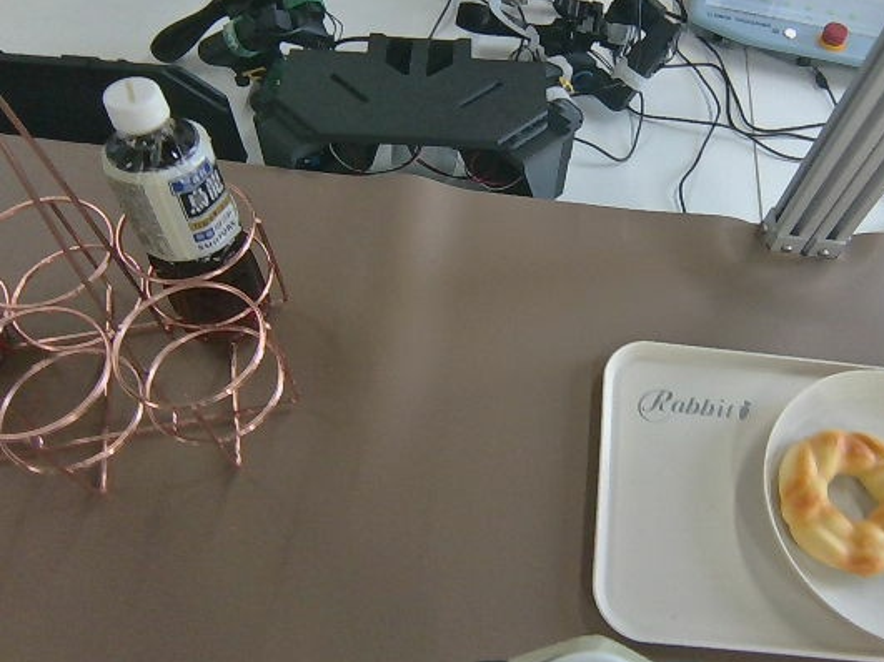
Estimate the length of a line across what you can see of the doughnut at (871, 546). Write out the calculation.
Physical span ≈ 9.8 cm
Opposite edges: (848, 570), (855, 432)
Apparent span = √((855 - 848)² + (570 - 432)²) = 138 px
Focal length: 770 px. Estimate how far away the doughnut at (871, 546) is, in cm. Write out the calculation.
Distance = focal length × physical span / apparent span = 770 × 9.8 / 138 = 54.7 cm
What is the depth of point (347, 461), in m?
0.55
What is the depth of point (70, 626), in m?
0.48
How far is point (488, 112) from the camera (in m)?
0.70
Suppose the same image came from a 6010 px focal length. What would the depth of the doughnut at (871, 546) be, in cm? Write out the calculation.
Distance = focal length × physical span / apparent span = 6010 × 9.8 / 138 = 426.8 cm
